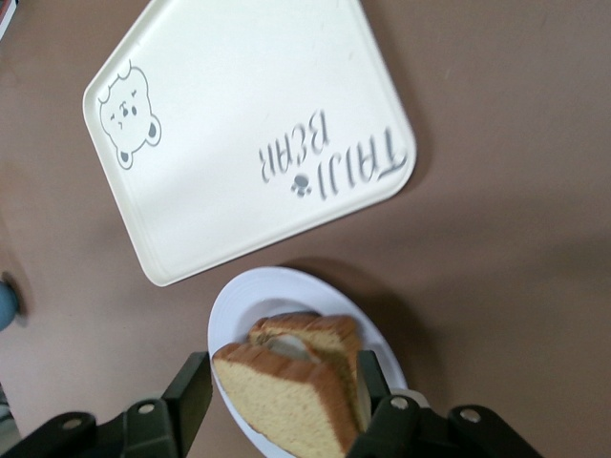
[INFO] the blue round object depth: 772 millimetres
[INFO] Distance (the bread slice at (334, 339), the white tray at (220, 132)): 225 millimetres
